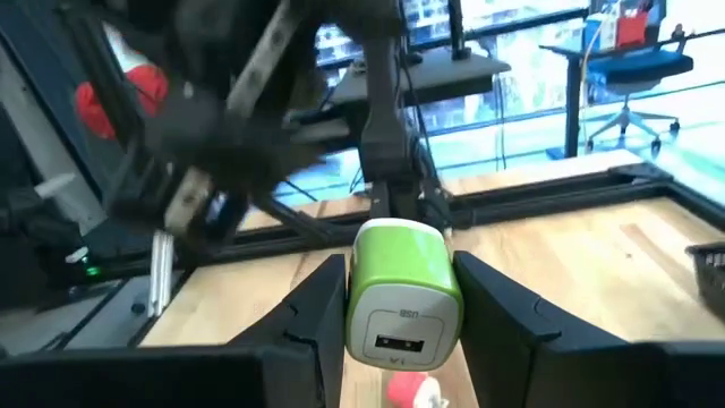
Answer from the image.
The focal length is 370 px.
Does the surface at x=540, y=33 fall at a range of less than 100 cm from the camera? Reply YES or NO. NO
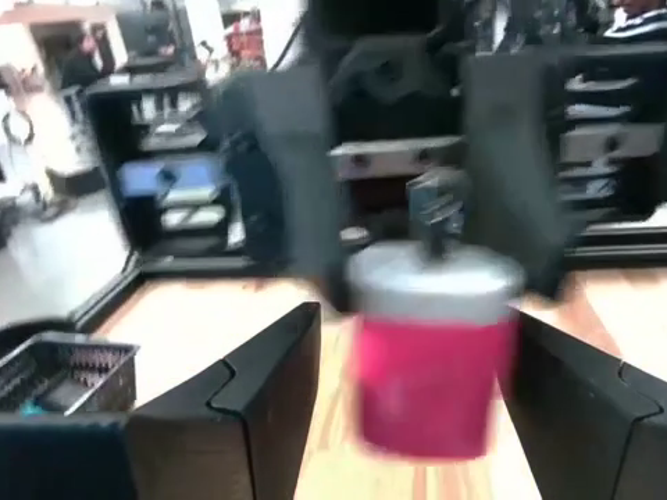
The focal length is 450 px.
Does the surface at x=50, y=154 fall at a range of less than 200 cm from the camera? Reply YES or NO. NO
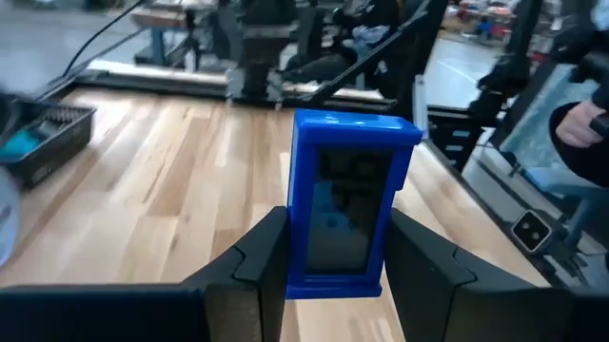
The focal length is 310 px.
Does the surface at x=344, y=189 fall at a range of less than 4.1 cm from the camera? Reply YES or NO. NO
